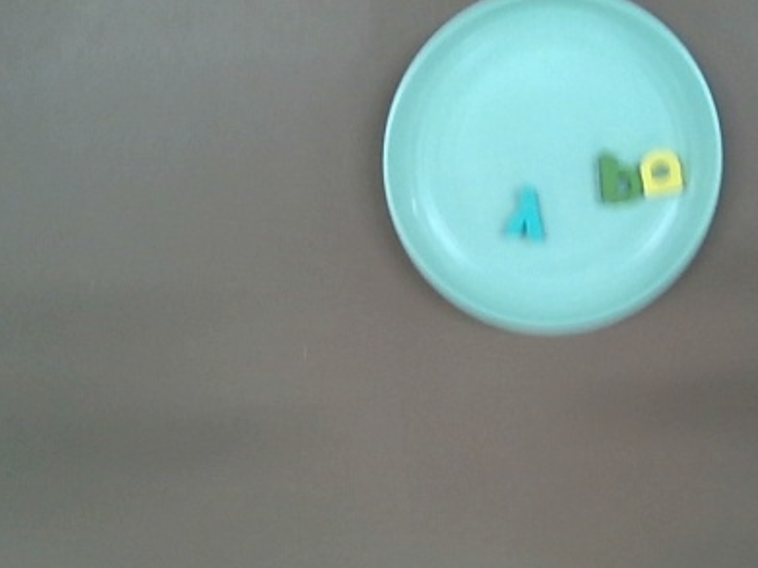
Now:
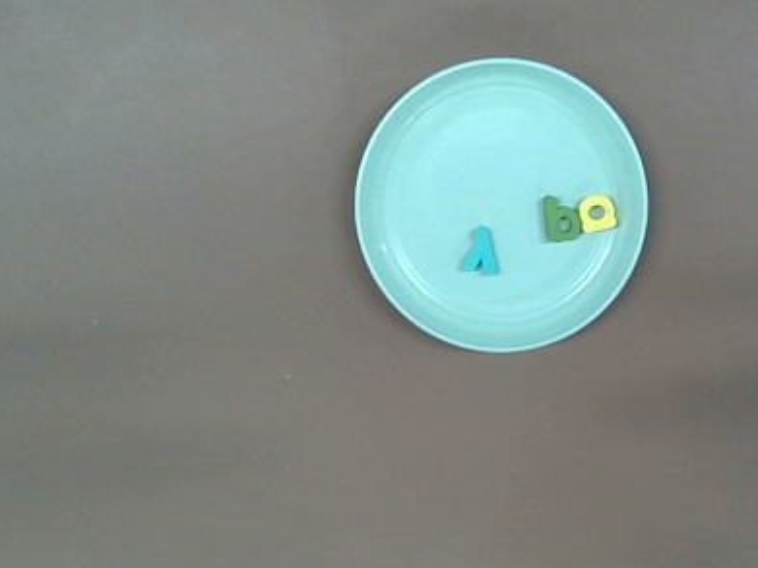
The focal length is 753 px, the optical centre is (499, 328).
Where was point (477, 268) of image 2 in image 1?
[521, 233]
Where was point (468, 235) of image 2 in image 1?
[511, 195]
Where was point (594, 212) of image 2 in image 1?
[657, 171]
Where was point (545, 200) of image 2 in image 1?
[601, 157]
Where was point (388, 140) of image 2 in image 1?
[422, 83]
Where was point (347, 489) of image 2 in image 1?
[368, 479]
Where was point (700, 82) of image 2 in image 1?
out of view
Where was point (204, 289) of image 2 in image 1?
[212, 252]
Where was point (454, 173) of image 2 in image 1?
[497, 123]
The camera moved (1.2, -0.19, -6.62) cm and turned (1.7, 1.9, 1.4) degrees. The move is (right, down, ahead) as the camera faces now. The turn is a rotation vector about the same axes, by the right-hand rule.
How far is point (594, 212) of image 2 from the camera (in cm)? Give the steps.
In image 1: (657, 171)
Lens distortion: small
With the camera's turn undone = (657, 171) rotated by (-1.7, -1.9, -1.4) degrees = (627, 192)
Disparity in x = 627 - 594 = 33 px
Pixels from centre = 627 - 499 = 128 px
Depth = (focal length * move right - pixels from centre * move ahead) / disparity = (753 * 1.2 - 128 * (-6.62)) / 33 = (903.6 - (-847.36)) / 33 = 1750.96 / 33 = 53.1 cm
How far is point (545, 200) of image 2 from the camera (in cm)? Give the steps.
In image 1: (601, 157)
Lens distortion: small
With the camera's turn undone = (601, 157) rotated by (-1.7, -1.9, -1.4) degrees = (571, 179)
Disparity in x = 571 - 545 = 26 px
Pixels from centre = 571 - 499 = 72 px
Depth = (focal length * move right - pixels from centre * move ahead) / disparity = (753 * 1.2 - 72 * (-6.62)) / 26 = (903.6 - (-476.64)) / 26 = 1380.24 / 26 = 53.1 cm
